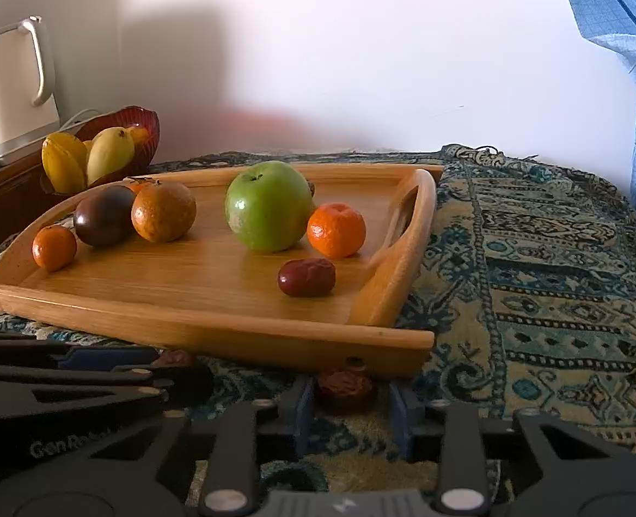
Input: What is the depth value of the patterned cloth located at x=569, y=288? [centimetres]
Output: 22.2 cm
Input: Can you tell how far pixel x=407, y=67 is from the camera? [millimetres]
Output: 583 mm
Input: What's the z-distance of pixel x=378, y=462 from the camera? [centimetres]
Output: 13.8 cm
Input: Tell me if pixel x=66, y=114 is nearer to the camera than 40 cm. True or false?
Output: False
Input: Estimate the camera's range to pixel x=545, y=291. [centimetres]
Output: 22.2 cm
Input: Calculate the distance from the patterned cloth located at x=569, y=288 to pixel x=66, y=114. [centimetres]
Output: 106.6 cm
